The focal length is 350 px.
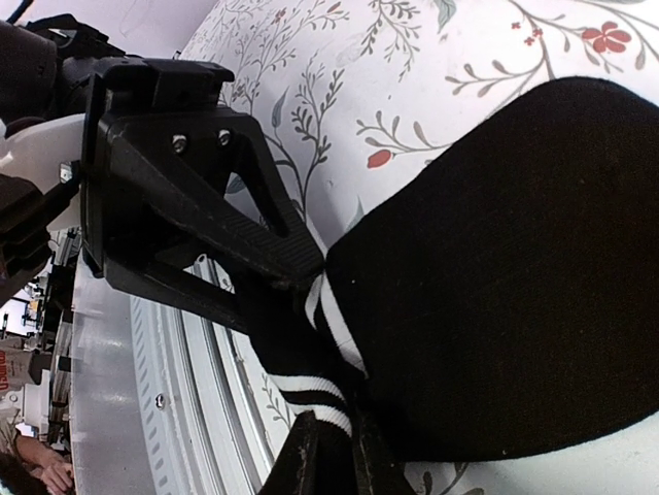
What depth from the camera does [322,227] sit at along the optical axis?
0.134 meters

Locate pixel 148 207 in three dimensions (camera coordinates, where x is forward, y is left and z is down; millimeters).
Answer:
(129, 74, -15)

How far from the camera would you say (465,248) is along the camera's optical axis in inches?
3.44

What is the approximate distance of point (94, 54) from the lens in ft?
0.566

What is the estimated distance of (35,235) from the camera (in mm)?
84

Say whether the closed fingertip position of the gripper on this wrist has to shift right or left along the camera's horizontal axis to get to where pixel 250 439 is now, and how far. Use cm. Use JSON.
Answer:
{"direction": "left", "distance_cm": 3.5}

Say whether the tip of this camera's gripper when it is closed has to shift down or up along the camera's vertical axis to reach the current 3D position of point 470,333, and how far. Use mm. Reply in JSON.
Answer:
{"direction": "up", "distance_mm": 30}

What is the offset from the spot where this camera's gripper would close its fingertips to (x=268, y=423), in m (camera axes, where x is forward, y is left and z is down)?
(0.031, 0.026, 0.018)

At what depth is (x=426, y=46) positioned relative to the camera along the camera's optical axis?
0.404ft

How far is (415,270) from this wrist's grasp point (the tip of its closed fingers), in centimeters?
5.0

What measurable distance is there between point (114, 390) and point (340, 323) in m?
0.282

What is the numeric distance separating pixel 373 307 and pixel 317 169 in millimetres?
69

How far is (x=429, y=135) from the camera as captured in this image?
0.111 metres

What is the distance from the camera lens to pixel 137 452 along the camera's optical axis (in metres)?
0.203

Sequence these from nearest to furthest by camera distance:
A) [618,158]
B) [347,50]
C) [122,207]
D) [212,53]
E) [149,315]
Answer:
1. [618,158]
2. [122,207]
3. [347,50]
4. [149,315]
5. [212,53]

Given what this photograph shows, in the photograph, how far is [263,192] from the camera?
0.127 m

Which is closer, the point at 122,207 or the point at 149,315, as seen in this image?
the point at 122,207

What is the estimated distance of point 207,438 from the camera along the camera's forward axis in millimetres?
148

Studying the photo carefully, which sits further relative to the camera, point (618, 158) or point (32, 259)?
point (32, 259)

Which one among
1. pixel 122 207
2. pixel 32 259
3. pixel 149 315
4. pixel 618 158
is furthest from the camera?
pixel 149 315

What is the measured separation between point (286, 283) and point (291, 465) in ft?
0.182

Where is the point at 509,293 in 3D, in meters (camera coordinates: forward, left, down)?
(0.076, -0.042, 0.012)

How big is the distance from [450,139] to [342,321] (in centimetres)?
6.7

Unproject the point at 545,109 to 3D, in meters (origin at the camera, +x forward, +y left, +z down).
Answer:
(0.079, -0.059, -0.037)

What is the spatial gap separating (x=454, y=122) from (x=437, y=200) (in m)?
0.030

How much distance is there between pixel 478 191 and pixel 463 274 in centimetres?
2.3

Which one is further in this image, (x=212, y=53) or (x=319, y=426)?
(x=212, y=53)
